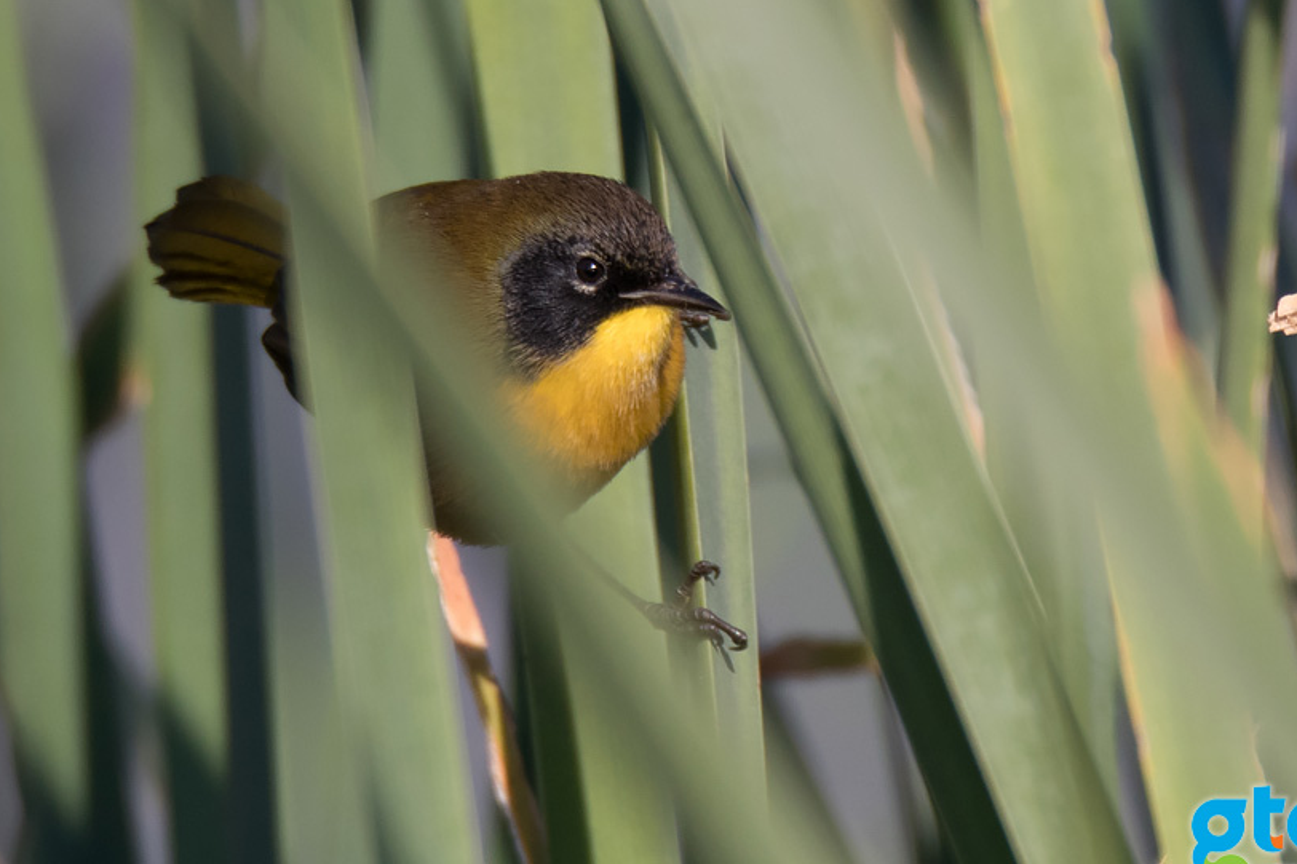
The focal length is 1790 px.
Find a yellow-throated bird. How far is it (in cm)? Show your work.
Location: (516, 296)
Edges: (162, 214), (684, 368)
Size in the image = √((684 − 162)² + (368 − 214)²) = 544 px
Real size ≈ 10.5 cm
Distance = focal length × real size / size in the image = 1790 × 10.5 / 544 = 34.5 cm
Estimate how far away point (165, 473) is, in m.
0.269
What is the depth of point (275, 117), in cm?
18.4
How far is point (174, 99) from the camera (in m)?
0.281
